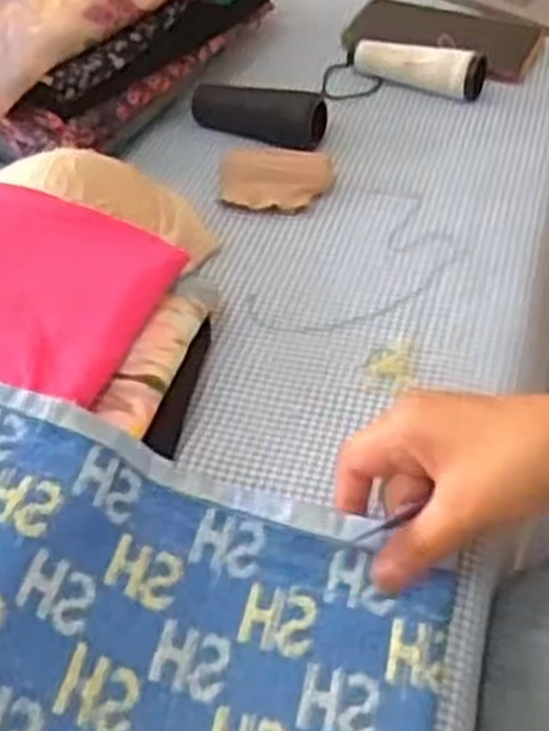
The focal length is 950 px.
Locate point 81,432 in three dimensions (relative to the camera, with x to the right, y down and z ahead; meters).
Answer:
(-0.094, 0.031, 0.479)

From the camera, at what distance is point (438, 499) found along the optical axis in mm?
426

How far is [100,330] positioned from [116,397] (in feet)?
0.123

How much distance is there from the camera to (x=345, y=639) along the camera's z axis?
17.55 inches

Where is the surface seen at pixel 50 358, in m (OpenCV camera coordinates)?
(-0.118, -0.005, 0.511)

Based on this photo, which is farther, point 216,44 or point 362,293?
point 216,44

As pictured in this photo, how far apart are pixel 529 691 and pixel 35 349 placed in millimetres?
291

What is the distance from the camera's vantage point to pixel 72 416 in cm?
48.1

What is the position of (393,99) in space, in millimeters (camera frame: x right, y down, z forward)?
(98, -219, 763)

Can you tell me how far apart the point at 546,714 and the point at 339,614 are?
0.099 metres

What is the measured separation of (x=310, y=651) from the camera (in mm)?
442

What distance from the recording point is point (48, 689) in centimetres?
41.4

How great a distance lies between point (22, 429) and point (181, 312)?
11.8 centimetres

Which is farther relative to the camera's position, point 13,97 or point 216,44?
point 216,44

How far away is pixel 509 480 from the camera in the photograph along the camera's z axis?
16.41 inches

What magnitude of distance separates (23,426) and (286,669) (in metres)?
0.167

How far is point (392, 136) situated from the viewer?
725 mm

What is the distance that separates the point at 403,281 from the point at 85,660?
0.299m

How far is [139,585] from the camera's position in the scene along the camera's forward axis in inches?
17.92

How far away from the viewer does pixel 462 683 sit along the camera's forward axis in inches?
17.38
